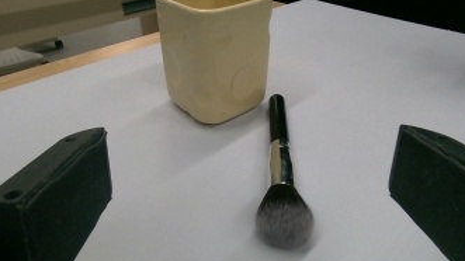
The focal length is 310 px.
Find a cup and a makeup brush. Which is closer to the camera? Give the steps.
Cup: pixel (214, 14), depth ~ 22.4 cm
Makeup brush: pixel (284, 215), depth ~ 17.9 cm
Depths: 17.9 < 22.4
Closer to the camera: makeup brush
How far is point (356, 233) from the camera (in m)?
0.194
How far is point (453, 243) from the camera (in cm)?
7.3
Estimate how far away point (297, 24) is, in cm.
52.3
